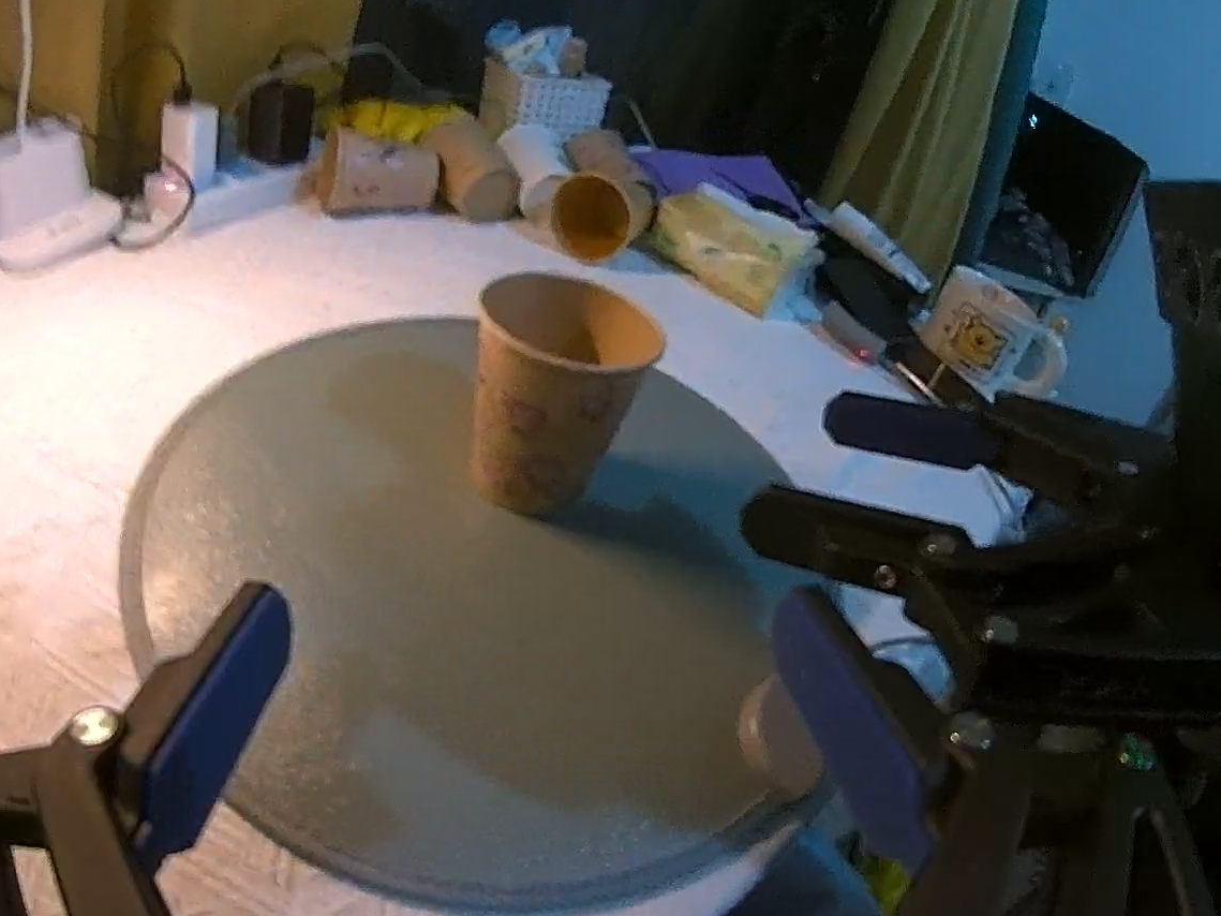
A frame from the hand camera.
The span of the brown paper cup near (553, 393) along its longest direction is 100mm.
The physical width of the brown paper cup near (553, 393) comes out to 60mm.
